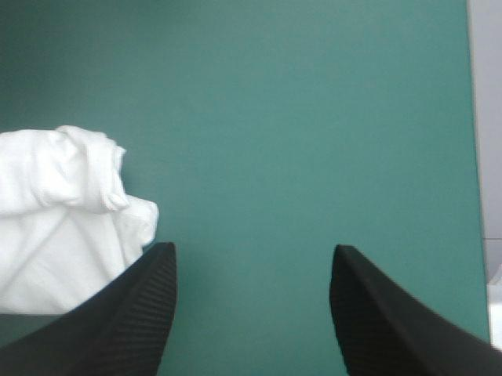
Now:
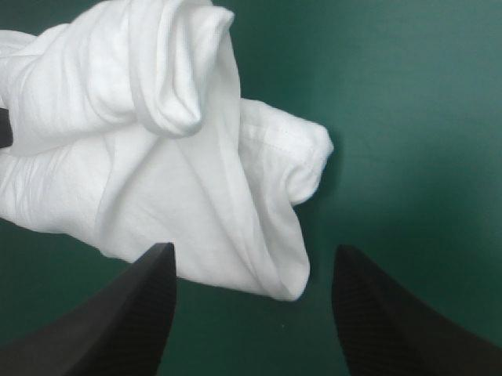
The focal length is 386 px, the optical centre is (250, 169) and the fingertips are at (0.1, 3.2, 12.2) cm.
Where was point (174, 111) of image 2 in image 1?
[117, 200]
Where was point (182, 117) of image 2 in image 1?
[121, 203]
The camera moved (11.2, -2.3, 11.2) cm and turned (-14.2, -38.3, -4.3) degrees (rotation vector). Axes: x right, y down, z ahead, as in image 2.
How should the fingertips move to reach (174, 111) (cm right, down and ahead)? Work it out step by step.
Match in image 1: (117, 200)
Lens distortion: small
Without the rotation = (117, 200) rotated by (14.2, 38.3, 4.3) degrees = (388, 100)
Shift in x = 388 - 174 = 214 px
Pixels from centre = 388 - 250 = 138 px
Depth = (focal length · move right - pixels from centre · move ahead) / shift = (386 · 11.2 - 138 · 11.2) / 214 = (4323.2 - 1545.6) / 214 = 2777.6 / 214 = 13.0 cm
Right of the camera = (x - centre x) · depth / focal length = (174 - 250) · 13.0 / 386 = -2.6 cm
Down from the camera = (y - centre y) · depth / focal length = (111 - 169) · 13.0 / 386 = -2.0 cm
From the fingertips = (right, down, depth) - fingertips = (-2.6, -2.0, 13.0) - (0.1, 3.2, 12.2) = (-2.7, -5.2, 0.8) cm
Between the fingers? no
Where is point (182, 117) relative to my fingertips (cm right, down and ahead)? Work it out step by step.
Match in image 1: (121, 203)
Lens distortion: small
Without the rotation = (121, 203) rotated by (14.2, 38.3, 4.3) degrees = (392, 103)
Shift in x = 392 - 182 = 210 px
Pixels from centre = 392 - 250 = 142 px
Depth = (focal length · move right - pixels from centre · move ahead) / shift = (386 · 11.2 - 142 · 11.2) / 210 = (4323.2 - 1590.4) / 210 = 2732.8 / 210 = 13.0 cm
Right of the camera = (x - centre x) · depth / focal length = (182 - 250) · 13.0 / 386 = -2.3 cm
Down from the camera = (y - centre y) · depth / focal length = (117 - 169) · 13.0 / 386 = -1.8 cm
From the fingertips = (right, down, depth) - fingertips = (-2.3, -1.8, 13.0) - (0.1, 3.2, 12.2) = (-2.4, -5.0, 0.8) cm
Between the fingers? no
